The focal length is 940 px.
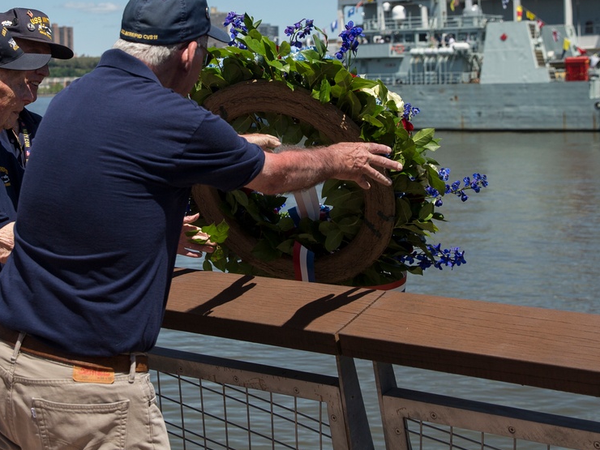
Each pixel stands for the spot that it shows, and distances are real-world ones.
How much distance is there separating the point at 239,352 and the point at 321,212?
16.4ft

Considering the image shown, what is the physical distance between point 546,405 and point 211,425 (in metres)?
2.93

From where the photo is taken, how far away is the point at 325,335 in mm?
2337

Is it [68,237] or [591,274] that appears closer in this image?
[68,237]

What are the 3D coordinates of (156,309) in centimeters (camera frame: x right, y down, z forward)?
(-33, 20, 218)

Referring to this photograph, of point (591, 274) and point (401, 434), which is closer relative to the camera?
point (401, 434)

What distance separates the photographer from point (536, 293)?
41.2 ft

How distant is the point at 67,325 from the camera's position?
2.12 metres

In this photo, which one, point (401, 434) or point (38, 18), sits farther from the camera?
point (38, 18)

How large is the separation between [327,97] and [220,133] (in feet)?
3.03

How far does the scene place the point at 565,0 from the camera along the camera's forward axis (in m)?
52.7

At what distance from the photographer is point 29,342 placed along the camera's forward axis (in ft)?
7.19

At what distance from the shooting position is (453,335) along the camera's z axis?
88.2 inches

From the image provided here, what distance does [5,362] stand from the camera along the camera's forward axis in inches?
87.1

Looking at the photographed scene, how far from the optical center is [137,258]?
2.10 m

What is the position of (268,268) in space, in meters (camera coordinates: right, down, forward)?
(-0.11, 0.16, 3.35)

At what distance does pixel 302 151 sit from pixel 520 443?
4.37m

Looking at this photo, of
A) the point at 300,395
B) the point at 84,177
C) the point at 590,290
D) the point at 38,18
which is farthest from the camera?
the point at 590,290

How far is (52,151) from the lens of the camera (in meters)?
2.12

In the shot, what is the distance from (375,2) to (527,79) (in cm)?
1610

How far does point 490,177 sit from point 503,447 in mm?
20845

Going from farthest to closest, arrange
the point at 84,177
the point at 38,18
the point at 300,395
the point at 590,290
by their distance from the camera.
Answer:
the point at 590,290
the point at 38,18
the point at 300,395
the point at 84,177

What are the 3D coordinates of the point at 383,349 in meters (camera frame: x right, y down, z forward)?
(0.20, 0.30, 2.27)
